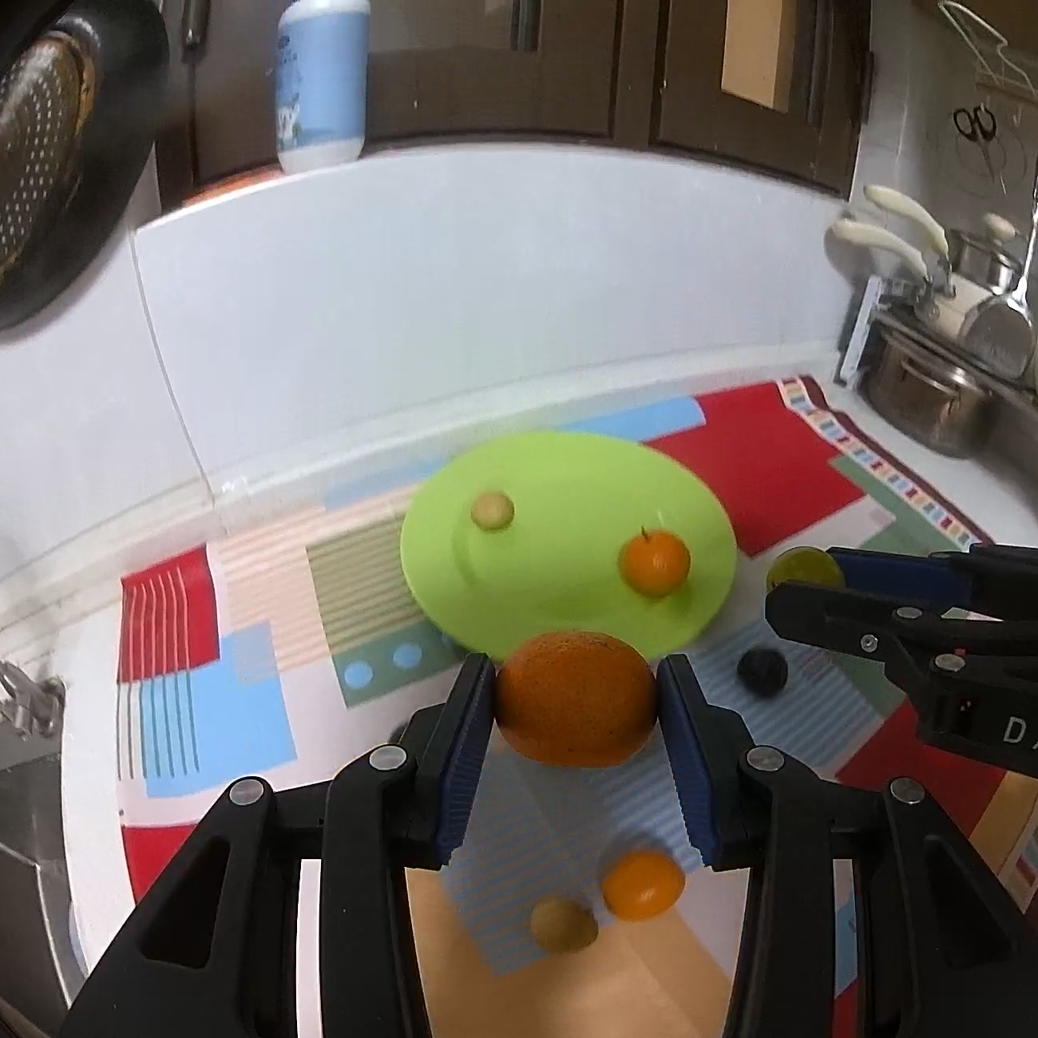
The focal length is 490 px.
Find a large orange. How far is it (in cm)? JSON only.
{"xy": [574, 693], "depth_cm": 10.4}
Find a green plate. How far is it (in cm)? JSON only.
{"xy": [583, 492], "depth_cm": 36.2}
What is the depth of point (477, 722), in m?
0.099
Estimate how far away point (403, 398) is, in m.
0.335
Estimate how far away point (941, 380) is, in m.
0.424
